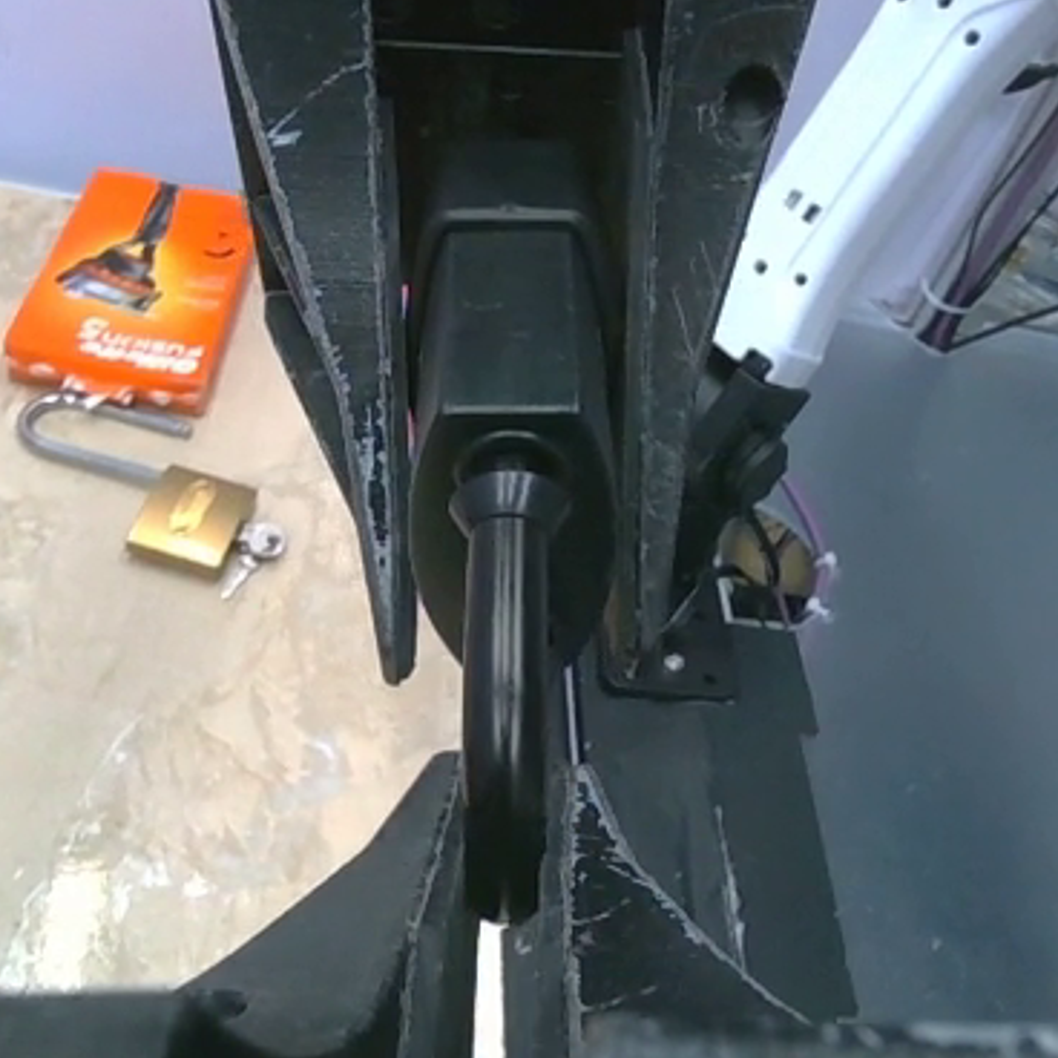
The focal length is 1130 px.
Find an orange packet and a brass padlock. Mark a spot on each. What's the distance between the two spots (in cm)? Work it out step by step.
Orange packet: at (133, 271), depth ≈ 62.7 cm
Brass padlock: at (185, 507), depth ≈ 54.1 cm
Gap across the image ≈ 15.2 cm
Depth gap = 62.7 - 54.1 = 8.6 cm
Straight-line distance = √(gap across the image² + depth gap²) = √(15.2² + 8.6²) = 17.5 cm
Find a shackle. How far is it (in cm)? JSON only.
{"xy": [104, 461], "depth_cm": 55.7}
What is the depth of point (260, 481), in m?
0.58
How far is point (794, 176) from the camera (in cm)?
46.8
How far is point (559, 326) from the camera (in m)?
0.13
